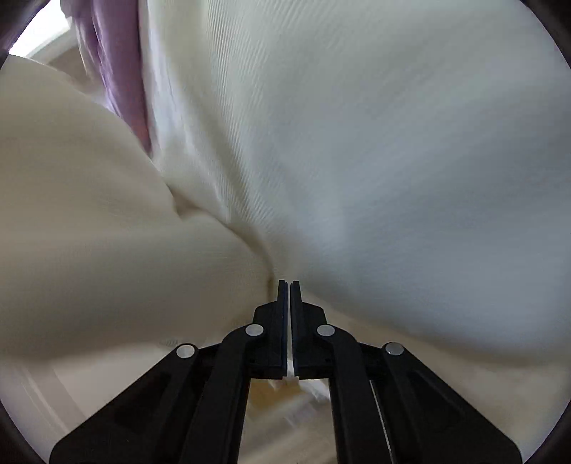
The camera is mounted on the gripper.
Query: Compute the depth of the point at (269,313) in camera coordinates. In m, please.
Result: Close to 0.088 m.
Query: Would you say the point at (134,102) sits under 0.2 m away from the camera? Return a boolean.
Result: false
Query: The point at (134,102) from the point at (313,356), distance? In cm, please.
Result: Straight line: 62.5 cm.
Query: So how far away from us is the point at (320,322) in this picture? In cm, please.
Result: The point at (320,322) sits about 8.2 cm away.
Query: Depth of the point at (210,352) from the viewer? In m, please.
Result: About 0.067 m.
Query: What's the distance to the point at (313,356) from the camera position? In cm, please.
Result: I'd say 6.8 cm.
